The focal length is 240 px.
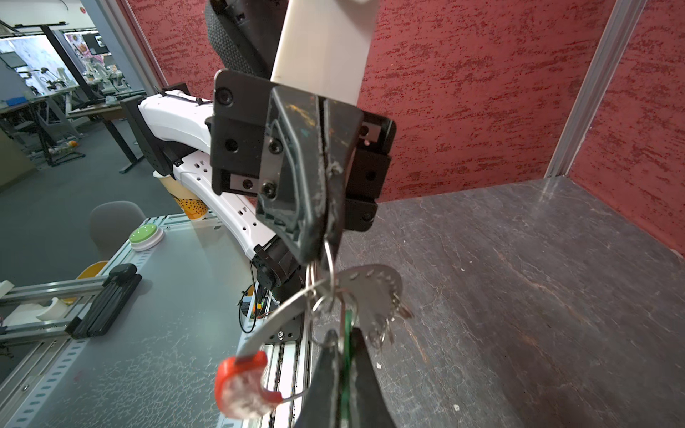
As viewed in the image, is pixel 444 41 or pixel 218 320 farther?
pixel 444 41

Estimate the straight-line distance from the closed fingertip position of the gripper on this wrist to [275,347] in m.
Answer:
0.405

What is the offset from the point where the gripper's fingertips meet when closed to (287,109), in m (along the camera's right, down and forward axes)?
(-0.020, -0.088, 0.005)

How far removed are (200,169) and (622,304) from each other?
747mm

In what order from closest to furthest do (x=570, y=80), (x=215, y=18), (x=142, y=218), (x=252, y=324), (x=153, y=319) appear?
1. (x=215, y=18)
2. (x=252, y=324)
3. (x=153, y=319)
4. (x=570, y=80)
5. (x=142, y=218)

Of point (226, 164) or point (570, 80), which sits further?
point (570, 80)

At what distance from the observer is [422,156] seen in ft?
2.262

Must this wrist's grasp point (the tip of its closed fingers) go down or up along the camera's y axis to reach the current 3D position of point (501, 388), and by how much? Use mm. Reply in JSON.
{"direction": "down", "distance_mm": 193}

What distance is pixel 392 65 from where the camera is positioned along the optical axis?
0.557 meters

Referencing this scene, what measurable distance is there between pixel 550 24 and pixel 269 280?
2.502ft

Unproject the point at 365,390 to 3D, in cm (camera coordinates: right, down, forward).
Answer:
(0.7, 4.6, 6.5)

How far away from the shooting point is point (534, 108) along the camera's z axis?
624 mm

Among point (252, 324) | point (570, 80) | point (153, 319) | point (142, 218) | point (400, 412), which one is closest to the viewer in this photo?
point (400, 412)

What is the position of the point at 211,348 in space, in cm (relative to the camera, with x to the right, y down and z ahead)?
(-23.6, 24.6, 44.8)

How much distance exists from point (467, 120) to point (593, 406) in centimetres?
56.1

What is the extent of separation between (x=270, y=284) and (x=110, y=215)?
0.896 m

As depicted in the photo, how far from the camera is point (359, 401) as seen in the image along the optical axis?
0.062m

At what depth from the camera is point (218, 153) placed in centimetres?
12.9

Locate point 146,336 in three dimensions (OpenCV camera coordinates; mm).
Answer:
(-386, 244, 484)

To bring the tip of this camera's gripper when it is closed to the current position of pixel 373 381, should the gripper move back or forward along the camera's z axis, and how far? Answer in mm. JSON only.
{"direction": "back", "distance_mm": 26}

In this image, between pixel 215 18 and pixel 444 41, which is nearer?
pixel 215 18

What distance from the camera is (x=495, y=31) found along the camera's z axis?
0.525 m

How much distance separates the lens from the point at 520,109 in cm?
62.3

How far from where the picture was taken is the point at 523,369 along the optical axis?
1.177 feet

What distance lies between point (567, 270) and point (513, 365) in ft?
0.770

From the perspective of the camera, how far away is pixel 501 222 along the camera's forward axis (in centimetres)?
58.4

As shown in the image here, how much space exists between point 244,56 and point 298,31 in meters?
0.084
